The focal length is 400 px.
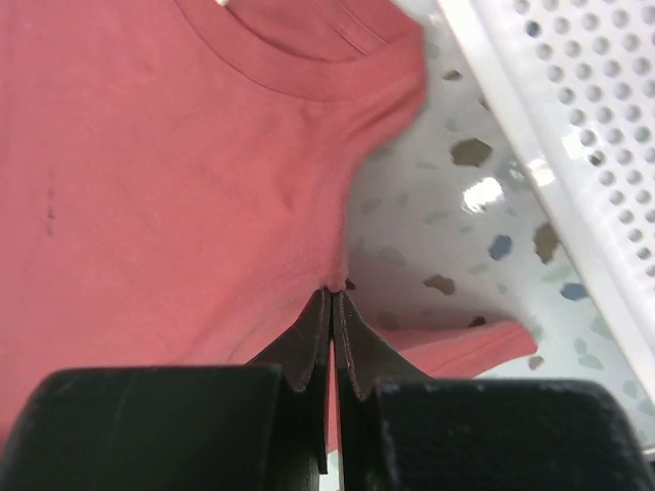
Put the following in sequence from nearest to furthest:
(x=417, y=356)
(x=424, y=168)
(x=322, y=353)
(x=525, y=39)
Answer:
(x=322, y=353) < (x=525, y=39) < (x=424, y=168) < (x=417, y=356)

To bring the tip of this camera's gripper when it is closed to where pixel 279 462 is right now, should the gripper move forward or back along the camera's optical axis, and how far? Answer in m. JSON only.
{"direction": "back", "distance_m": 0.107}

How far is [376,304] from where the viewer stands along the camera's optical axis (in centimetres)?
26.0

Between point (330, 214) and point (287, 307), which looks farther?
point (287, 307)

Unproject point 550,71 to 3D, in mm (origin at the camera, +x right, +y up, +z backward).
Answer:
(104, 88, -193)

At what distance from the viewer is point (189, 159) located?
247 millimetres

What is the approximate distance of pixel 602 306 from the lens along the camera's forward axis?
0.232 m

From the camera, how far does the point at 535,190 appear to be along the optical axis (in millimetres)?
217

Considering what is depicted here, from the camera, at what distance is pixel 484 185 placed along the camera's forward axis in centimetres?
22.1

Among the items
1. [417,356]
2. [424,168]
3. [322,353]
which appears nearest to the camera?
[322,353]

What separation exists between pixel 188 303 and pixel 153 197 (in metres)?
0.077

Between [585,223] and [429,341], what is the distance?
11.0cm

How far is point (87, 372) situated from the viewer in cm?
3.4

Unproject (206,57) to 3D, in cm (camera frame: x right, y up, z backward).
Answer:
(-7.3, 10.9, -22.5)

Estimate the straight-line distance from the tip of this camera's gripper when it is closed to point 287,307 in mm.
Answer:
119

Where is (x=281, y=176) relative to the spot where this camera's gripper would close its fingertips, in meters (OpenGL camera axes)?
(-0.030, 0.062, -0.088)

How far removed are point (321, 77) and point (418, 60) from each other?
0.051 metres

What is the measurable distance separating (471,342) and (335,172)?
13.0 centimetres

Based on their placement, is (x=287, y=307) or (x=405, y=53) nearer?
(x=405, y=53)

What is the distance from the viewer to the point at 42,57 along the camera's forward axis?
0.796 feet

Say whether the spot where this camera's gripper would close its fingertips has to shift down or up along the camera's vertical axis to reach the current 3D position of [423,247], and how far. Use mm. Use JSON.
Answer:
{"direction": "up", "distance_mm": 21}

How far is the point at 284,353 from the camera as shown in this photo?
3.43 inches

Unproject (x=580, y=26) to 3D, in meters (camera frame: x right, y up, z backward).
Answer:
(0.113, 0.105, -0.184)

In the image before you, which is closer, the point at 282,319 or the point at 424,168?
the point at 424,168

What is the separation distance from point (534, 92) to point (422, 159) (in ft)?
0.207

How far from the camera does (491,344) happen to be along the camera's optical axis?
0.243 meters

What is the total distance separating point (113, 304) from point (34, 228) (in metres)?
0.078
